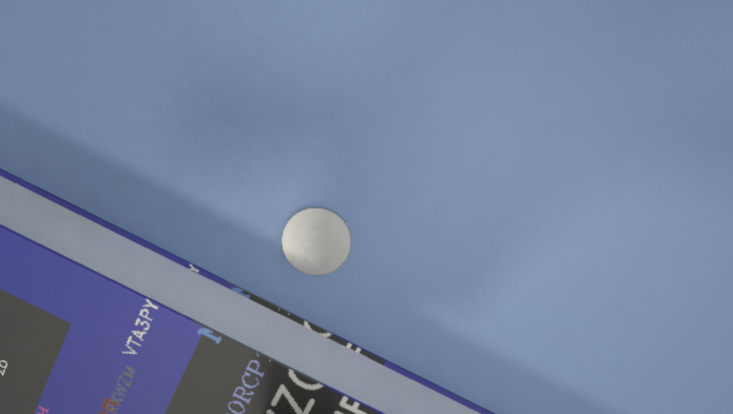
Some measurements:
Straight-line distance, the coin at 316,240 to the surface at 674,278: 9.3 cm.
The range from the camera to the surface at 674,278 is 13.1 cm.
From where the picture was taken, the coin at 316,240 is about 12.8 cm away.
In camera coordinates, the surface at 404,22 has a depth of 12.0 cm.
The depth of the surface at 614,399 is 13.7 cm.
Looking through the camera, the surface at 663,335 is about 13.4 cm away.
